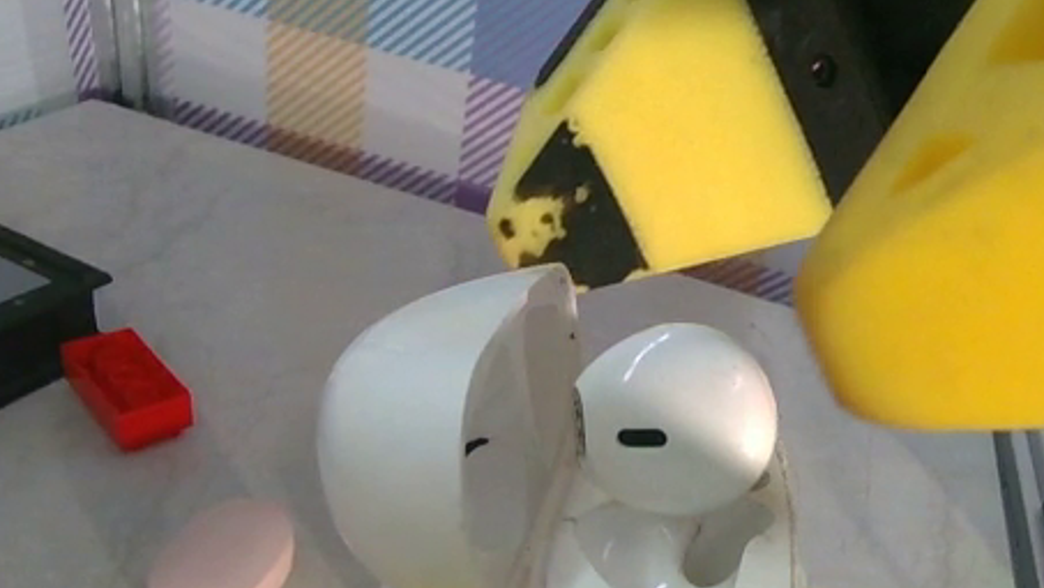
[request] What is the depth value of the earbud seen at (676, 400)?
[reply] 69 mm.
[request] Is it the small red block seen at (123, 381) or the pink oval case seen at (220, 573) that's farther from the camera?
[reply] The small red block.
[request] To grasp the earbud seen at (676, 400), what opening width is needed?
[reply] 15 mm.
